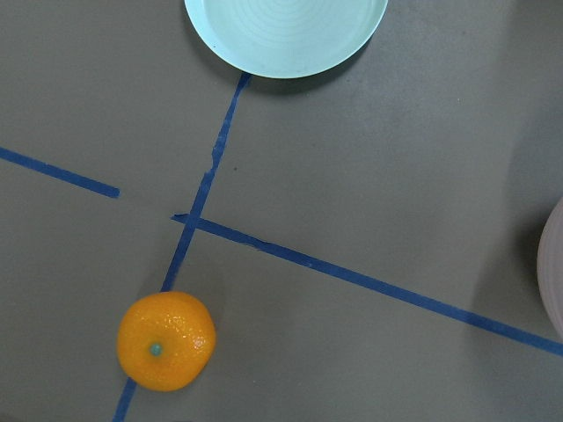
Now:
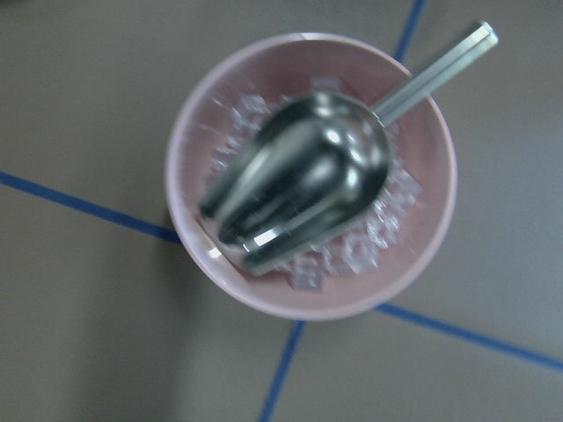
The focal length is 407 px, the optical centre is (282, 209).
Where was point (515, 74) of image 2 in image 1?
out of view
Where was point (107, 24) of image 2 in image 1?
[411, 108]
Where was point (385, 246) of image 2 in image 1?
out of view
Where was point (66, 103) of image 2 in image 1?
[376, 188]
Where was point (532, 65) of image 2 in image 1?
out of view
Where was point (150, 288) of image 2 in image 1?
[468, 377]
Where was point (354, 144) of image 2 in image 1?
out of view
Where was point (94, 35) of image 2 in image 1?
[399, 120]
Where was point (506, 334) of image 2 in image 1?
out of view
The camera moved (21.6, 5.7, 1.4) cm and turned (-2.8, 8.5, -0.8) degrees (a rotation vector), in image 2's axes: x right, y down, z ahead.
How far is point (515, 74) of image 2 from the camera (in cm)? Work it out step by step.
Same point in image 1: out of view, so can't triangulate
Depth by eye ≈ 39.7 cm
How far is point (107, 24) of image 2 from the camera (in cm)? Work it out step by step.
Same point in image 1: (411, 108)
Lens distortion: small
Without the rotation = (411, 108) rotated by (2.8, -8.5, 0.8) degrees = (350, 92)
Disparity in x = 350 - 107 = 243 px
Pixels from centre = 350 - 282 = 68 px
Depth = (focal length · move right - pixels from centre · move ahead) / disparity = (407 · 21.6 - 68 · 1.4) / 243 = (8791.2 - 95.2) / 243 = 8696 / 243 = 35.8 cm
